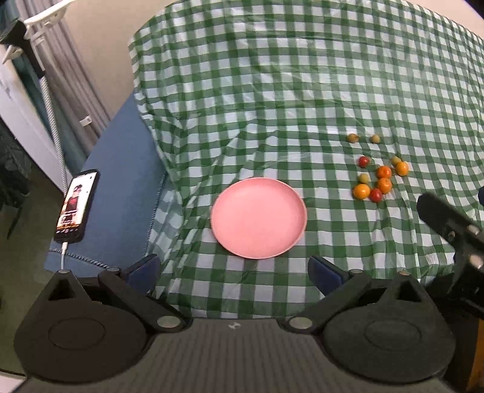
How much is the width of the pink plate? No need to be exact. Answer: Approx. 8 inches
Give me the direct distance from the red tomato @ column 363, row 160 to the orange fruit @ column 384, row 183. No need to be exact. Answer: Approx. 3 inches
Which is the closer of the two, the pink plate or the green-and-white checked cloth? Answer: The pink plate
